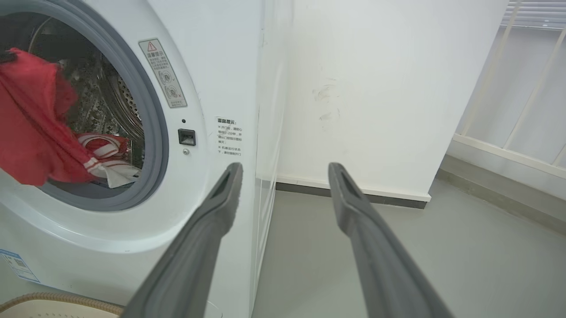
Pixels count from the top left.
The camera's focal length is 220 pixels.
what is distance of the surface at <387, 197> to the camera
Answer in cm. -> 99.5cm
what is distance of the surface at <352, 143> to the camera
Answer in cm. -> 91.5cm
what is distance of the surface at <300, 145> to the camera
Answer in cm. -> 95.2cm
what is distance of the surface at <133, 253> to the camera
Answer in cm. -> 39.3cm
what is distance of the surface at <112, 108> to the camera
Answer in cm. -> 68.0cm
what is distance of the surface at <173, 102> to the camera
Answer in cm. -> 27.9cm
